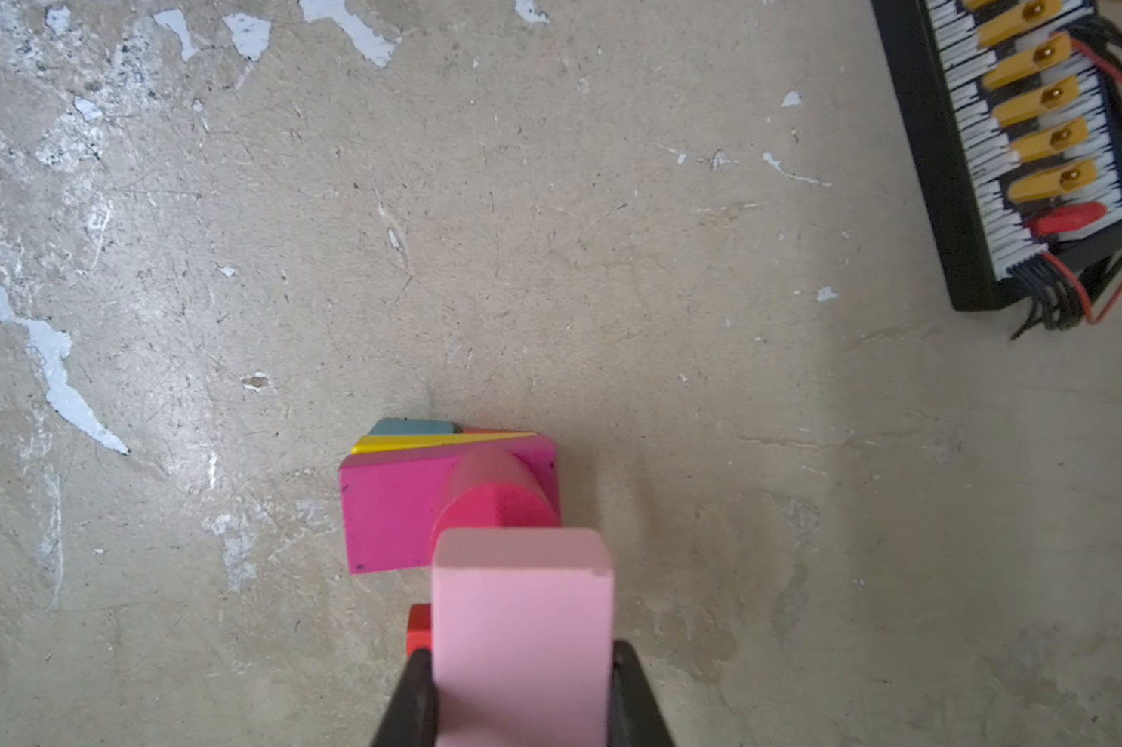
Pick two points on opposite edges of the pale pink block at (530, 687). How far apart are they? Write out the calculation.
Actual span ≈ 2.7 cm
Edges: (436, 687), (608, 687)
Apparent span = 608 - 436 = 172 px
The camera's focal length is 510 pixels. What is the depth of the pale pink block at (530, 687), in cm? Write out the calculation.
Distance from the camera = focal length × actual span / apparent span = 510 × 2.7 / 172 = 8.0 cm
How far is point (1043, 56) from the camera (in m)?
0.181
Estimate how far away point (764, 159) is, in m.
0.197
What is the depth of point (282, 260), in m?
0.184
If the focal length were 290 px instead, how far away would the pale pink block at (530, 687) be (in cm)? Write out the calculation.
Distance from the camera = focal length × actual span / apparent span = 290 × 2.7 / 172 = 4.6 cm
